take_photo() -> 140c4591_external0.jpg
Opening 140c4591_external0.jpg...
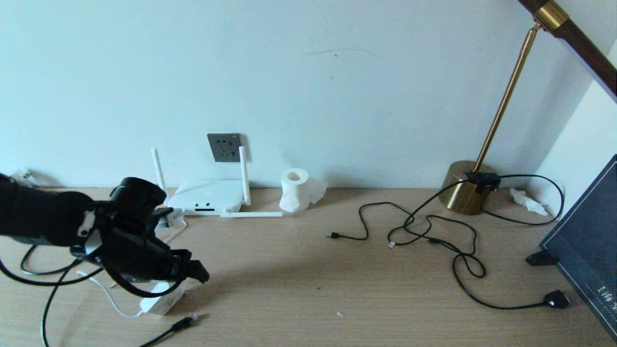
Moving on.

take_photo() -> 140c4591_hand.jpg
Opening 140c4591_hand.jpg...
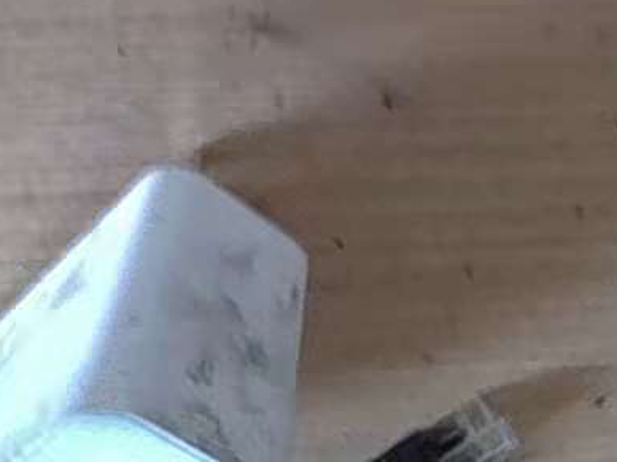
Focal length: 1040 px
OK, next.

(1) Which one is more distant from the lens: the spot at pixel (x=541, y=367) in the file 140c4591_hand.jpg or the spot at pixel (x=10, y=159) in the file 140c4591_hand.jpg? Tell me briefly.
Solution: The spot at pixel (x=541, y=367) in the file 140c4591_hand.jpg.
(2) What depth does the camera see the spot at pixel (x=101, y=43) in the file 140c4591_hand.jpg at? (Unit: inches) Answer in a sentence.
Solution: Its depth is about 6.4in.
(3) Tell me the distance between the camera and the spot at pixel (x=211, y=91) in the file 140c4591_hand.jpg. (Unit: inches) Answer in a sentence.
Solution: It's about 6.7in away.
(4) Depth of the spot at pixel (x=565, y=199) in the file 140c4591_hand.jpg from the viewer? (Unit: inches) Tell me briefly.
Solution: Approximately 7.3in.
